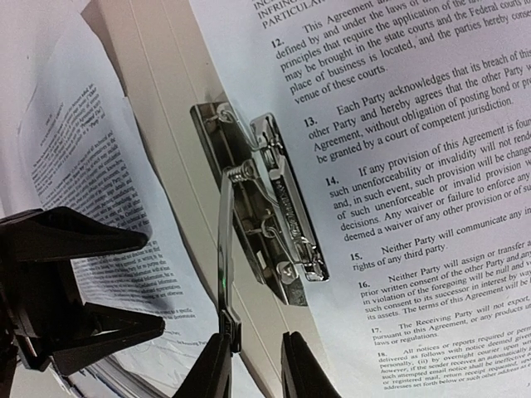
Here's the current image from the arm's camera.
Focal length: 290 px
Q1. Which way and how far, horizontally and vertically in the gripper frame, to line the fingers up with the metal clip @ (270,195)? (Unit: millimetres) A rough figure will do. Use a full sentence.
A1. To center the metal clip @ (270,195) on the tool axis, the gripper moves 7 mm right and 37 mm up.

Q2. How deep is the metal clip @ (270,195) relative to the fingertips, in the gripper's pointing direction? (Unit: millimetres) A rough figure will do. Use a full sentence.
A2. The approach-axis offset between the TCP and the metal clip @ (270,195) is 43 mm.

